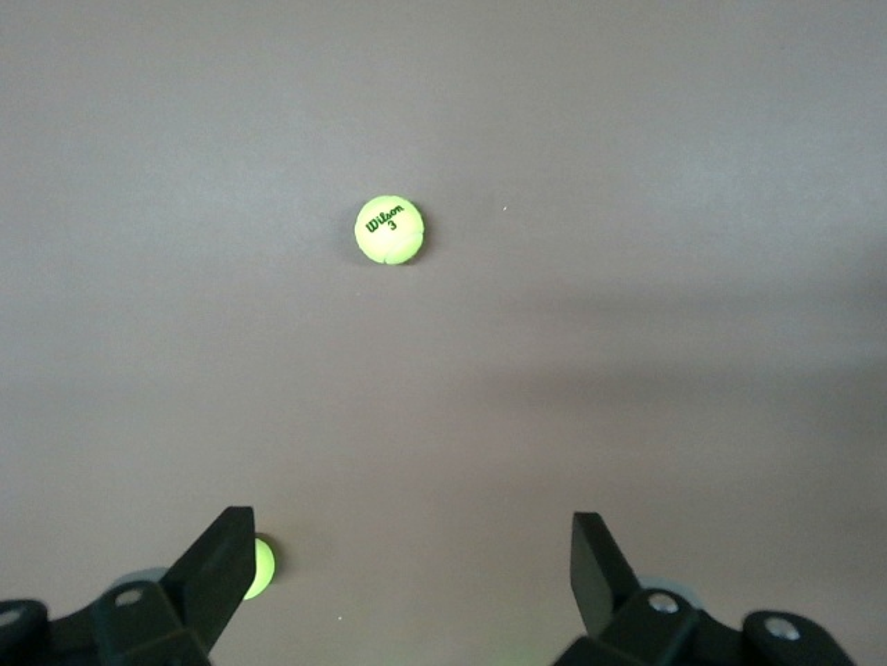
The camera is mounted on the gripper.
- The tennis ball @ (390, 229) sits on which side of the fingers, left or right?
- To center on the tennis ball @ (390, 229), the arm must translate left.
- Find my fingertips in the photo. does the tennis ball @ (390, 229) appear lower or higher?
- In the photo, the tennis ball @ (390, 229) appears higher than the fingertips.
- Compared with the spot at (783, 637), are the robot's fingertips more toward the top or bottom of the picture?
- The robot's fingertips are nearer the top of the picture than the spot at (783, 637).
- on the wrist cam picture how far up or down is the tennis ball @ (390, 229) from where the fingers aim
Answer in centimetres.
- In the gripper's frame, the tennis ball @ (390, 229)'s up/down displacement from the approach line is 13.6 cm up.
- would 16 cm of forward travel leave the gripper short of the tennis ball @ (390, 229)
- Yes
